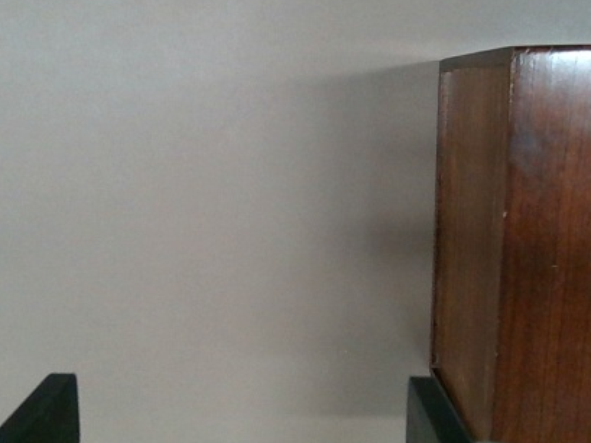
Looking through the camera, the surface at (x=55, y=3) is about 22.4 inches away.
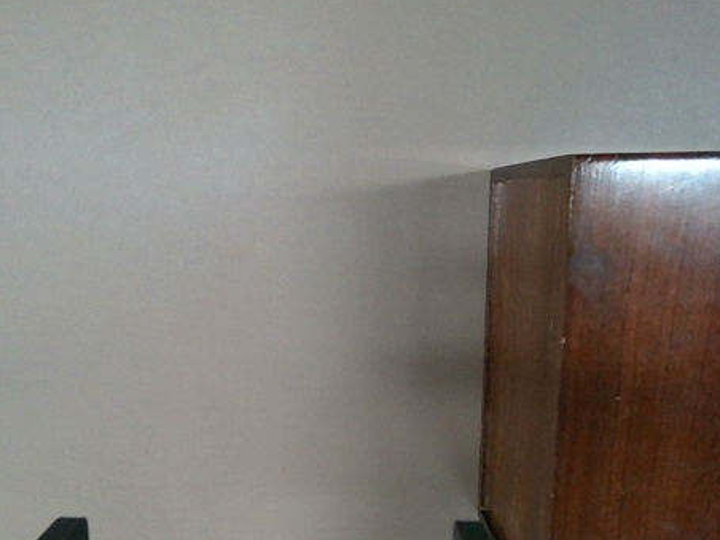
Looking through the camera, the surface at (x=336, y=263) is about 23.7 inches away.
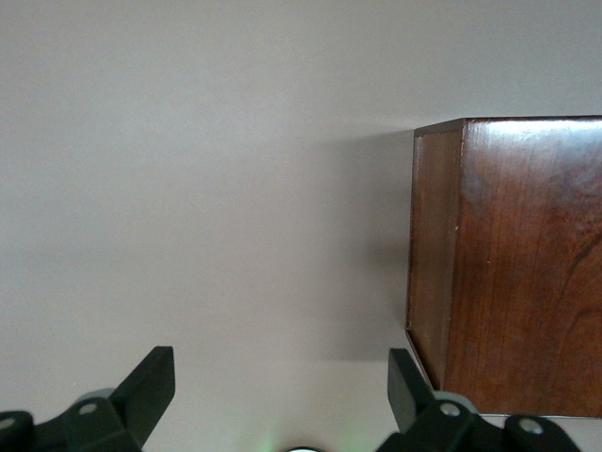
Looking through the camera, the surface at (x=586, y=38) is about 21.1 inches away.
